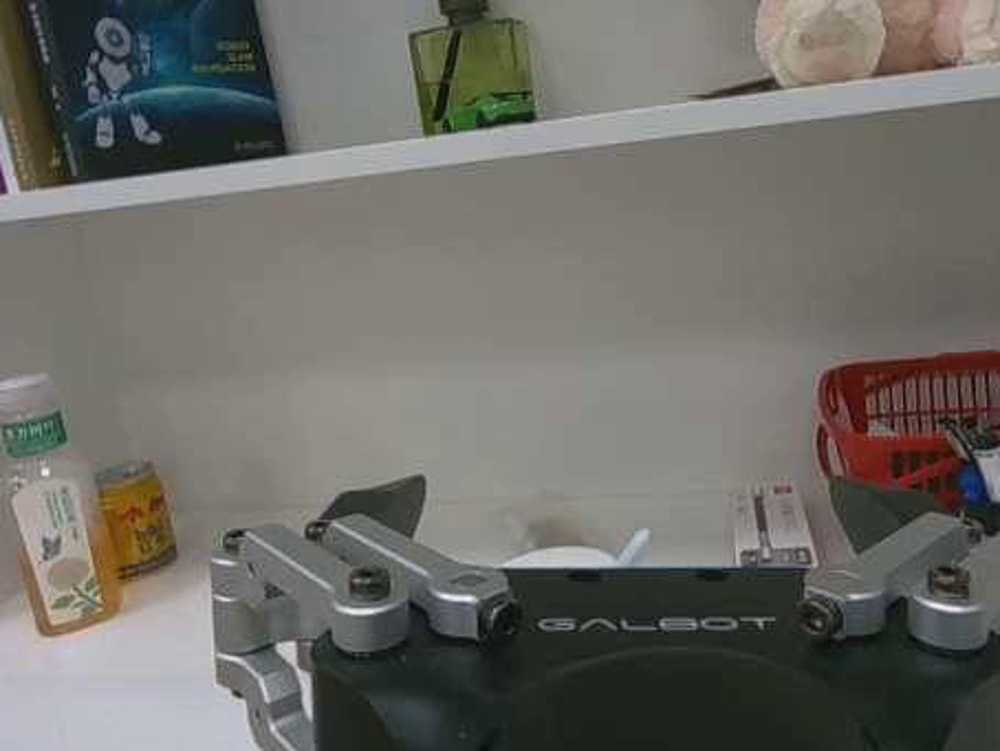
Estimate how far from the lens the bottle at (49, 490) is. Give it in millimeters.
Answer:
660 mm
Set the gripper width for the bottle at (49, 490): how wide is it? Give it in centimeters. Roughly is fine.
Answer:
7 cm
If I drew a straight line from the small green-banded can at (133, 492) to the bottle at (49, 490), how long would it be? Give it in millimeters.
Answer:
92 mm
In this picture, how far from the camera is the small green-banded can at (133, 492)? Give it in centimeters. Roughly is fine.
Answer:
75 cm
